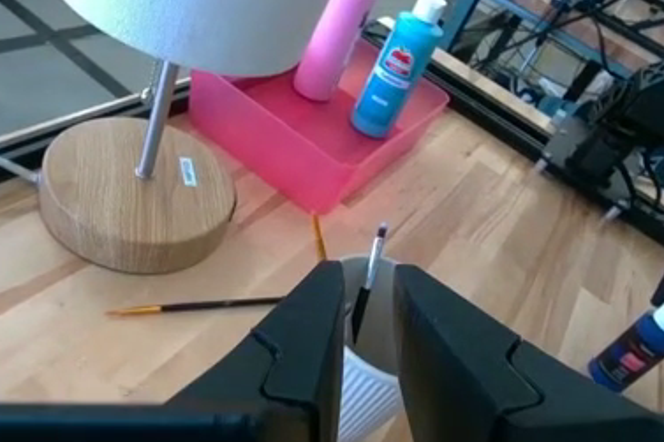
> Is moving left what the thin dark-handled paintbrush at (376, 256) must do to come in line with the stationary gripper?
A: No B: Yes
B: Yes
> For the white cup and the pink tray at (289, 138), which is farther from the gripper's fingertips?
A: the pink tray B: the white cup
A: the pink tray
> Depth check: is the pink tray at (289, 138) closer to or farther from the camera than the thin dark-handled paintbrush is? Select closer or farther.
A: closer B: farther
B: farther
